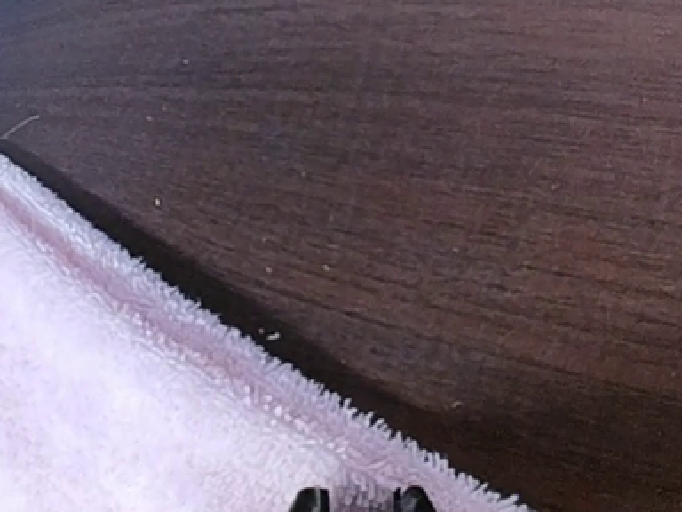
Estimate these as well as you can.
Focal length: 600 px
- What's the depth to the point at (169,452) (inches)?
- 5.0 in
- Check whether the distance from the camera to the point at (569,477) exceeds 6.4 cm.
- yes
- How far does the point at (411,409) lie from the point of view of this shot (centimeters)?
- 10.9 cm
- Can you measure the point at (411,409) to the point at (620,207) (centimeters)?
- 5.3 cm
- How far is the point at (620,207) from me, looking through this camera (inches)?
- 3.9 in
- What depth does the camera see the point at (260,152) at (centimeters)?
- 14.3 cm
